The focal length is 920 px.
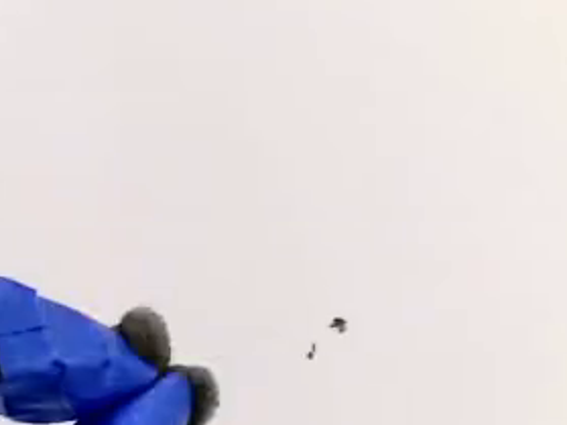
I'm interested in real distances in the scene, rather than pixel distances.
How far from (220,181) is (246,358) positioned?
4.8 cm

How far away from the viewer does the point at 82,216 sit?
0.23 m

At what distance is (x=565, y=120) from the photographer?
19.4cm

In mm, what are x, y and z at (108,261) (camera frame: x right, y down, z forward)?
(-43, 12, 223)

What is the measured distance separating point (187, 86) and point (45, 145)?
4.3 cm

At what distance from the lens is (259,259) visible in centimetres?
20.8

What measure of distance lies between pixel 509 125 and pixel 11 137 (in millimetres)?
136

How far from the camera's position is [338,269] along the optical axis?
19.9 cm

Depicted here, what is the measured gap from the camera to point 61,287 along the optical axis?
22.4 cm

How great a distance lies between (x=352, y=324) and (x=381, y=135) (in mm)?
46

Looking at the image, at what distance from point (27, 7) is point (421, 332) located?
0.17m

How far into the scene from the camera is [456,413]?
0.17 metres

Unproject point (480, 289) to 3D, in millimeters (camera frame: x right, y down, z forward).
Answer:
(39, 16, 185)

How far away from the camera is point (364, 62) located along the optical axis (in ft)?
0.73

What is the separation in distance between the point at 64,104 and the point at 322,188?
8.6 cm

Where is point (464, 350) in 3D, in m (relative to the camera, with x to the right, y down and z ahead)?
(0.035, 0.027, 0.180)

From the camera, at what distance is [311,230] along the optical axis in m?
0.21

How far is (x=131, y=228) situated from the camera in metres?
0.23
